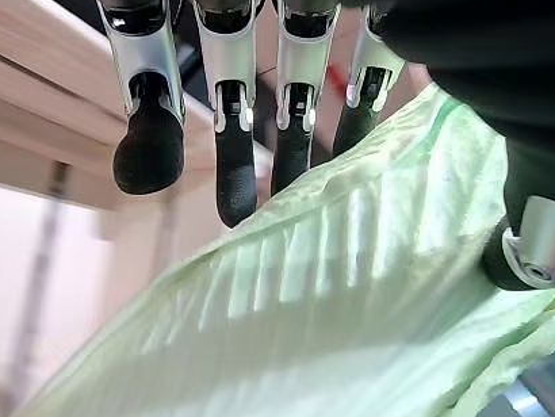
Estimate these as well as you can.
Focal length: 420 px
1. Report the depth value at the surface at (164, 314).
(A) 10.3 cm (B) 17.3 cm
A
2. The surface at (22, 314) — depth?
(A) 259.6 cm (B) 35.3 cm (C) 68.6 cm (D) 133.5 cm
B
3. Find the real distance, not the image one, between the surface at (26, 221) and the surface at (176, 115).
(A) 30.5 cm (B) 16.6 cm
A
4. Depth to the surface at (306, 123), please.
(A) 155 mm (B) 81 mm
A
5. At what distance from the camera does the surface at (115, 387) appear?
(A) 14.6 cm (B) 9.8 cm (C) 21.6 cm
B
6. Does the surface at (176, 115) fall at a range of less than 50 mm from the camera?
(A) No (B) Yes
A
